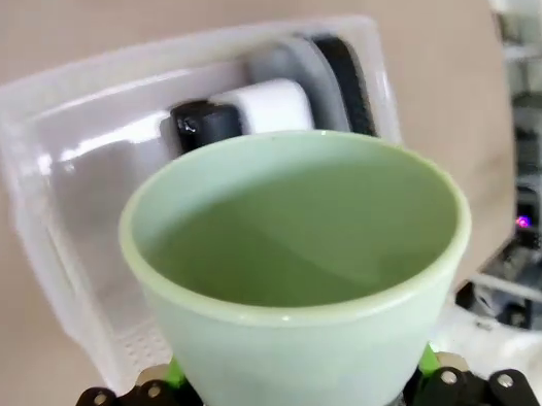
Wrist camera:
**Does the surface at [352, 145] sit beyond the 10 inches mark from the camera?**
No

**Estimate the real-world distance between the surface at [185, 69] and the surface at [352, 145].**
Roughly 21.4 centimetres

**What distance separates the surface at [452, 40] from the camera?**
Roughly 48.7 centimetres

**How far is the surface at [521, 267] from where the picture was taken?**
Roughly 215.4 centimetres

